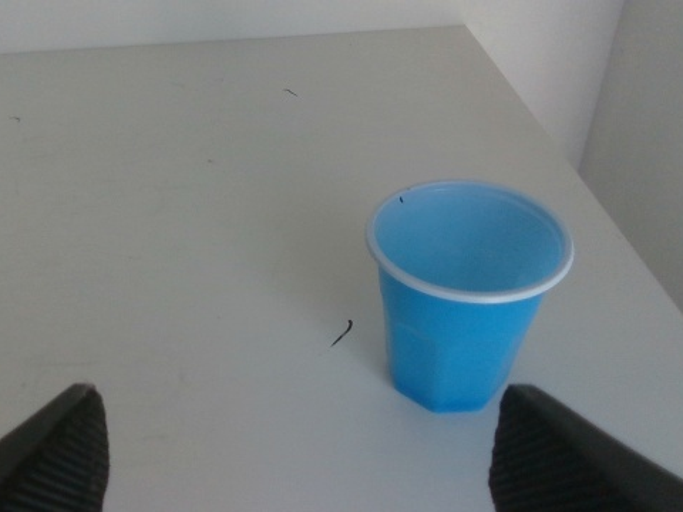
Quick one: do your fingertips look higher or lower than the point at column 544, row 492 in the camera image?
higher

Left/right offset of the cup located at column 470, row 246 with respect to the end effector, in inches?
right 3.0

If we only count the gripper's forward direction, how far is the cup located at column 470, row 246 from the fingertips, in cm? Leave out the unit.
15.0

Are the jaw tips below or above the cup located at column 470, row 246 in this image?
below

